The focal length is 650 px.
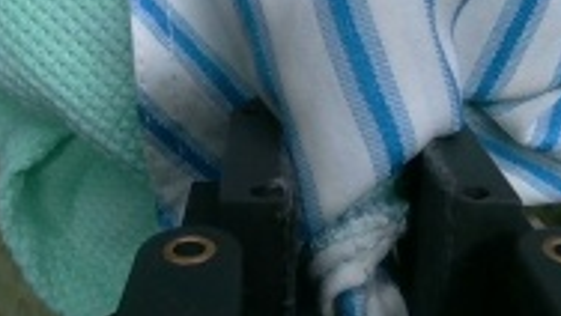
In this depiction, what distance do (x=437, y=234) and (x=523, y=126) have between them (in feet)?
0.101

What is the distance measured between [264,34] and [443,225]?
0.116ft

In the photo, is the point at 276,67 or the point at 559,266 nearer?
the point at 559,266

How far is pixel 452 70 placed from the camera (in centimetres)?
9.1

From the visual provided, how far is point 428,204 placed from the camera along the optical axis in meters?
0.084

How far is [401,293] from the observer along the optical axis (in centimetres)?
9.4

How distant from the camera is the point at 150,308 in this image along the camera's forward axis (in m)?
0.062

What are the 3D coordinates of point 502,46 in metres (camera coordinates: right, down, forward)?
(0.033, -0.017, 0.096)

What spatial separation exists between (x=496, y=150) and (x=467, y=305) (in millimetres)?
34

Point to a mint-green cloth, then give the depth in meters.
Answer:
(55, 64), 0.098 meters

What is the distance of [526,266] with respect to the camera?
0.225 feet

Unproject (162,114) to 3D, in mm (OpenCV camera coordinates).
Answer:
(-18, -7, 98)

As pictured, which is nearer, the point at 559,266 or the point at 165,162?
the point at 559,266

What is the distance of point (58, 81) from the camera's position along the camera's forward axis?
0.099 metres

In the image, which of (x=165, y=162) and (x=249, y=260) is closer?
(x=249, y=260)

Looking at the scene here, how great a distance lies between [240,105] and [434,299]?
0.040m

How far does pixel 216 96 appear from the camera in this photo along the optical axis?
99 millimetres

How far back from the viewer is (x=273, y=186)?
0.079 m
